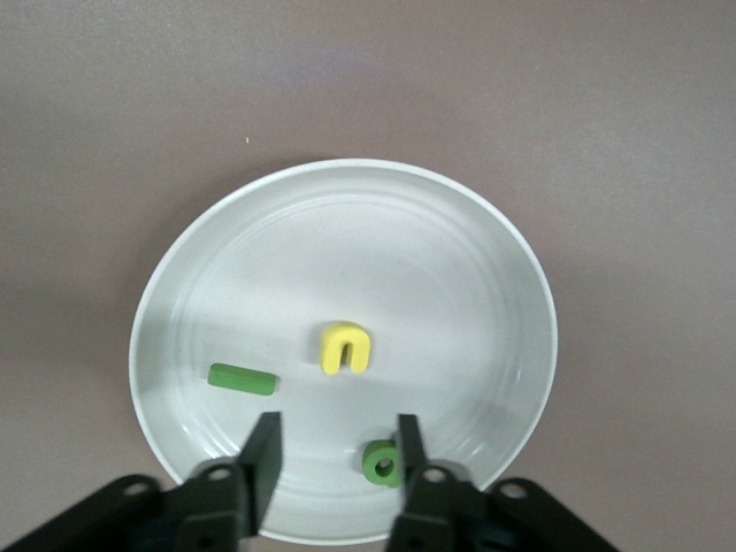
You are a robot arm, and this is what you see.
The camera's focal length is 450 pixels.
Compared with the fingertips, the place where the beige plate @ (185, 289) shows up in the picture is higher.
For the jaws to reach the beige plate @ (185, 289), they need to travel 3 inches left, 2 inches up and 1 inch forward.
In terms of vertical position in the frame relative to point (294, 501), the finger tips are further up.
